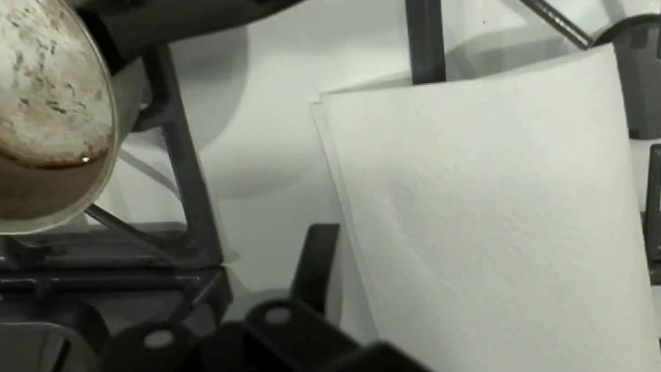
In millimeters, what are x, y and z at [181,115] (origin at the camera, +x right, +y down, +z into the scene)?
(-92, -44, 428)

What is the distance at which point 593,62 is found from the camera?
1.100 ft

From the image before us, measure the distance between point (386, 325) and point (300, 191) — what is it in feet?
0.34

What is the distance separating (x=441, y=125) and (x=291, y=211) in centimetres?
12.6

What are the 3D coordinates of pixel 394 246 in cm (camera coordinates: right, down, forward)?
(4.1, 3.8, 41.7)

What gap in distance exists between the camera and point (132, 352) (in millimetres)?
107

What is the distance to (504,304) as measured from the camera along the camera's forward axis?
1.313 feet

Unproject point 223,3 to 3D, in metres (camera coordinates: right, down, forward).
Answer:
(-0.047, -0.080, 0.297)

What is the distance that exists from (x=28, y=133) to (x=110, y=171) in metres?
0.10

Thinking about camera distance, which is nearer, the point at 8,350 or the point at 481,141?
the point at 481,141

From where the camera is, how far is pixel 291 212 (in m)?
0.45

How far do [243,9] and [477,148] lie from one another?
15.1cm

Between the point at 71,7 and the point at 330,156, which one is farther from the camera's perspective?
the point at 330,156

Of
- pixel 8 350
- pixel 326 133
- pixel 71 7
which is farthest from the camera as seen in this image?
pixel 8 350

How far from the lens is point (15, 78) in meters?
0.40

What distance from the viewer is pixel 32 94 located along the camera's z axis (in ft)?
1.32

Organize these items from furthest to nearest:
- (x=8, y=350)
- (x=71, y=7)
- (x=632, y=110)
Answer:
(x=8, y=350) > (x=632, y=110) > (x=71, y=7)

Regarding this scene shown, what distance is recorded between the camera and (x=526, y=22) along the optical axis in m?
0.35

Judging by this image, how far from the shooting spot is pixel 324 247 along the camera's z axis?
14.3 cm

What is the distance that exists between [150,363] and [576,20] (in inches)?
12.18

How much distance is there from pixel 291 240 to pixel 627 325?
219 mm

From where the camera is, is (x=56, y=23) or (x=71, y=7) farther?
(x=56, y=23)

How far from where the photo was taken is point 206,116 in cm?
42.9
